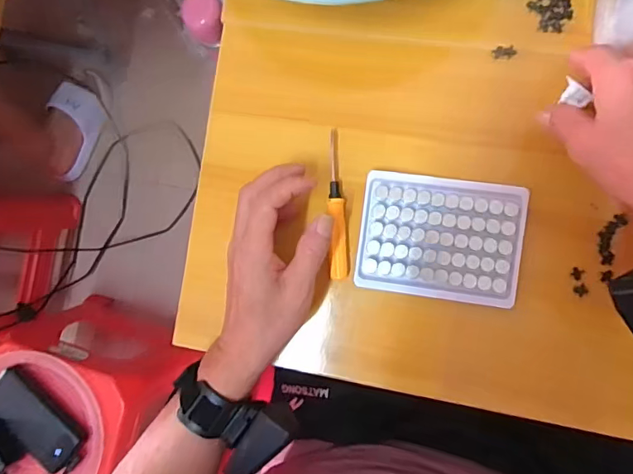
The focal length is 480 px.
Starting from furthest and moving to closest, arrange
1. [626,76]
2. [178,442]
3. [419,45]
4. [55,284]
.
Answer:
[55,284] > [419,45] > [178,442] > [626,76]

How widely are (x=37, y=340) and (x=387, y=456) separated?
656mm

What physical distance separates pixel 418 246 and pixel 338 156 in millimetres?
104

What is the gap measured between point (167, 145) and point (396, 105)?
0.625 metres

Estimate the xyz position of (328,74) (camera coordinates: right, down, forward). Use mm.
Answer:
(11, -145, 431)

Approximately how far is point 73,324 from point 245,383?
651 mm

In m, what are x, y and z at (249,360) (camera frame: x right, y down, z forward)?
(-0.051, 0.094, 0.367)

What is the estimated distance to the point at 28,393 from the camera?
0.638 metres

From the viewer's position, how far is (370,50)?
0.425 m

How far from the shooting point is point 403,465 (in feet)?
1.411

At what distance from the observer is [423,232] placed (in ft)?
1.299

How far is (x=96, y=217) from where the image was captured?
3.059 feet

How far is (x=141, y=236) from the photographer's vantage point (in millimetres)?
943

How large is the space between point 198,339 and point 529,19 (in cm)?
39.8

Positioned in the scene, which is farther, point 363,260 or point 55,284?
point 55,284

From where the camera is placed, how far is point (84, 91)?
91.2 centimetres

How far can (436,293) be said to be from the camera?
0.397 meters

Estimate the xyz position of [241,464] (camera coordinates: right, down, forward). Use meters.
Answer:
(-0.058, 0.174, 0.370)

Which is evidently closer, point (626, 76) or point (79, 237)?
point (626, 76)

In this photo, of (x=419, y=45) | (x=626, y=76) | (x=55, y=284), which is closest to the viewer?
(x=626, y=76)

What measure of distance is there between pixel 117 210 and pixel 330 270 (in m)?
0.665

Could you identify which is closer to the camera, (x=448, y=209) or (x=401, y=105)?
(x=448, y=209)

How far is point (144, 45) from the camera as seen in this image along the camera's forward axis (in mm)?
916
